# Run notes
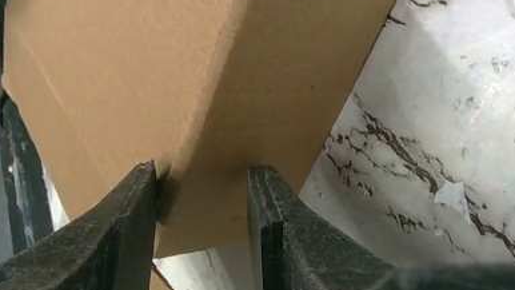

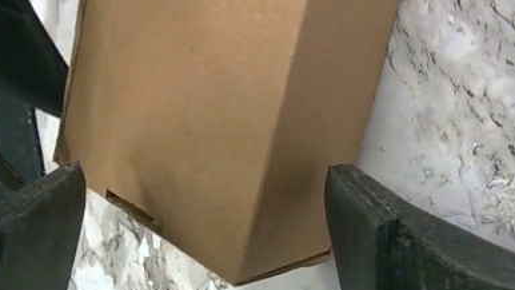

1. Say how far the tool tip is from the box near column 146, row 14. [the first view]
My estimate: 0.049m.
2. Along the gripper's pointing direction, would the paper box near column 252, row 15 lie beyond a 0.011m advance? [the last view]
yes
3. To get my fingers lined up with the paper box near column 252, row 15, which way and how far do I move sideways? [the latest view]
My estimate is 0.014m to the right.
